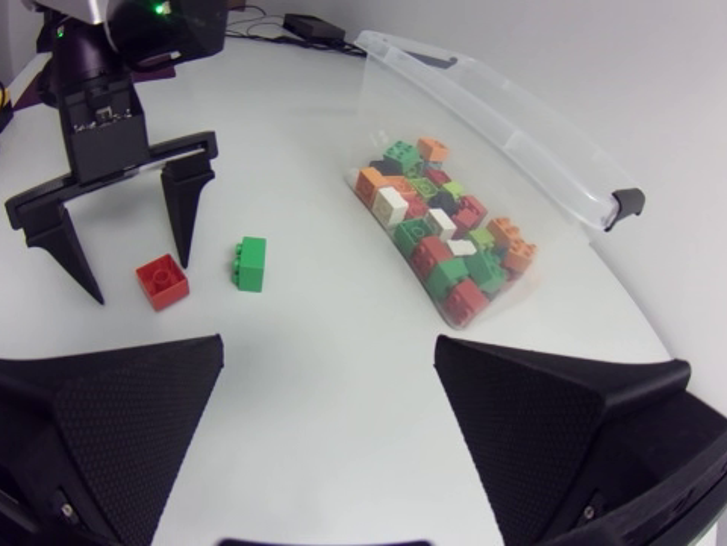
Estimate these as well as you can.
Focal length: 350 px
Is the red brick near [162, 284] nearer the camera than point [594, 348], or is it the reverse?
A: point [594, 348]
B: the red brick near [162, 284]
B
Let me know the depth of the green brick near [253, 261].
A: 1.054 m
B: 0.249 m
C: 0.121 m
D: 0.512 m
B
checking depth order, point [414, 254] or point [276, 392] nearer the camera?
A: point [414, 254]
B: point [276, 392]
B
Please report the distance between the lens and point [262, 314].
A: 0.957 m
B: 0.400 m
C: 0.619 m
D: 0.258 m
D
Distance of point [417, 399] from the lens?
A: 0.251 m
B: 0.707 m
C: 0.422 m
A
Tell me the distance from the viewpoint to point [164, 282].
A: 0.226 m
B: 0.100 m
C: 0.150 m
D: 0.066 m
A
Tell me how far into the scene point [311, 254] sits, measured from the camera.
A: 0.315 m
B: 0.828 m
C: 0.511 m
A
